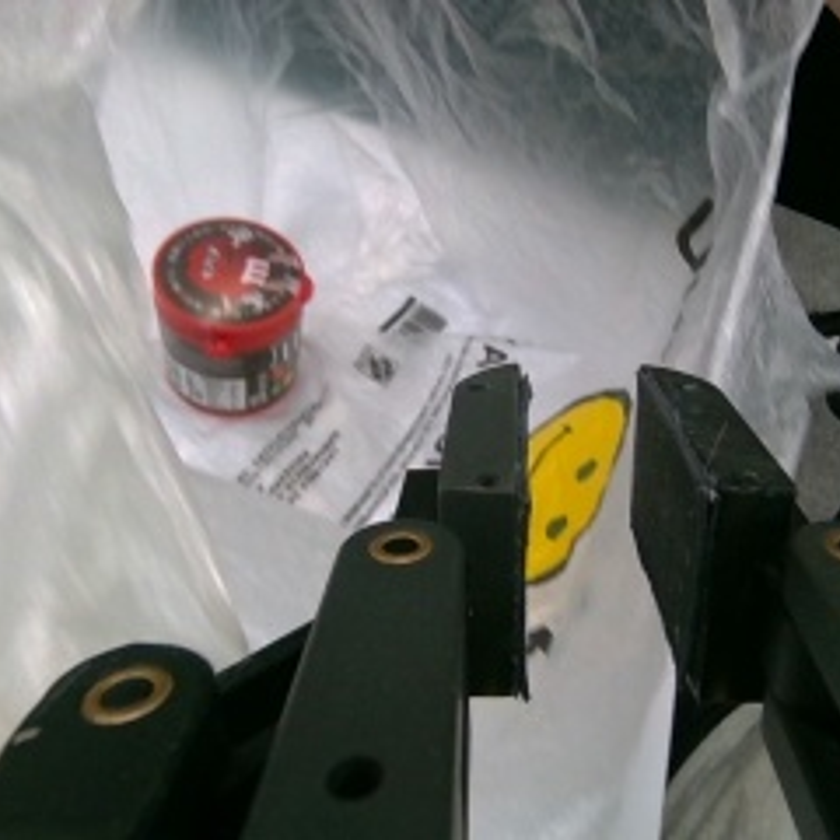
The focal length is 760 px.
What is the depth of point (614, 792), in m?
0.337
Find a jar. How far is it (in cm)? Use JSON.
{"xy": [225, 316], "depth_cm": 31.9}
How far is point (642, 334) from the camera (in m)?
0.471
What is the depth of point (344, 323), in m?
0.421
